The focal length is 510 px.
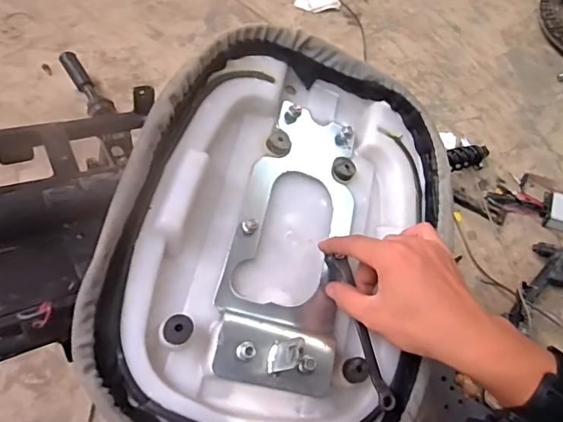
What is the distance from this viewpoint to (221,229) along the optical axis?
1.412ft

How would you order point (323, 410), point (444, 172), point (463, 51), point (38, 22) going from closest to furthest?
point (323, 410) → point (444, 172) → point (463, 51) → point (38, 22)

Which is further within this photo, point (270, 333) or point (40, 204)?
point (40, 204)

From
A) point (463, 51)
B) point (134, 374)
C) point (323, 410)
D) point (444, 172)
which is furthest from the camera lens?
point (463, 51)

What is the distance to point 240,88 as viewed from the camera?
44.7cm

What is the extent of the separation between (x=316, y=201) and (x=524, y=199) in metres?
0.684

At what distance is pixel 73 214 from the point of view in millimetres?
436

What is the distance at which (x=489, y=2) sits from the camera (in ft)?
4.281

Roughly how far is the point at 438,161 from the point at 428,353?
20.6 centimetres

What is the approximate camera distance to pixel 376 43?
124.8cm

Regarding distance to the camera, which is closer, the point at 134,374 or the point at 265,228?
the point at 134,374

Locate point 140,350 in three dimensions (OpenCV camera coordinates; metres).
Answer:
(-0.092, 0.094, 0.366)

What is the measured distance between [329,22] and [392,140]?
2.975 ft

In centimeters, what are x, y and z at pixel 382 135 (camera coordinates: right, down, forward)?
(10.1, -7.6, 49.2)

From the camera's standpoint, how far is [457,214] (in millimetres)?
987

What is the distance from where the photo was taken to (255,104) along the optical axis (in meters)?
0.457

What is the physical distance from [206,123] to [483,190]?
0.756 meters

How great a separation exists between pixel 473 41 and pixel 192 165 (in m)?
1.076

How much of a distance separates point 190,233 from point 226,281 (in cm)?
4.9

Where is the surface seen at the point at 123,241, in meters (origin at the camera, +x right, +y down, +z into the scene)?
(-0.105, 0.021, 0.371)

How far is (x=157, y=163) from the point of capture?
1.290ft

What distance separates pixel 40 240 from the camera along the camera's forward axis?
16.80 inches

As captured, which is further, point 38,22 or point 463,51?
point 38,22
